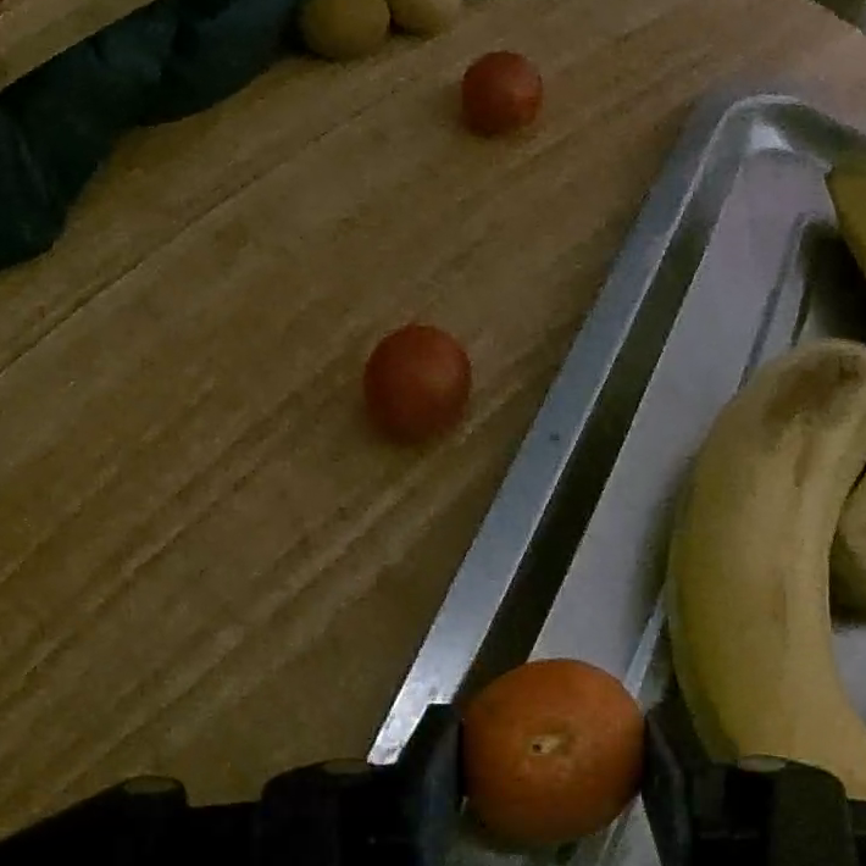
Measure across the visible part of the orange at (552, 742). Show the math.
Real size ≈ 3.1 cm
Endpoints: (548, 659), (559, 848)
Size in pixels = √((559 - 548)² + (848 - 659)²) = 189 px
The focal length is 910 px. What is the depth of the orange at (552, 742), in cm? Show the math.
Distance = focal length · real size / size in pixels = 910 · 3.1 / 189 = 14.9 cm
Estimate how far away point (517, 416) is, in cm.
21.6
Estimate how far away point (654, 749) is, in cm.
13.6
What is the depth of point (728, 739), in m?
0.171
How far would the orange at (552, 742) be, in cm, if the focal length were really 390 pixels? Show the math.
Distance = focal length · real size / size in pixels = 390 · 3.1 / 189 = 6.4 cm
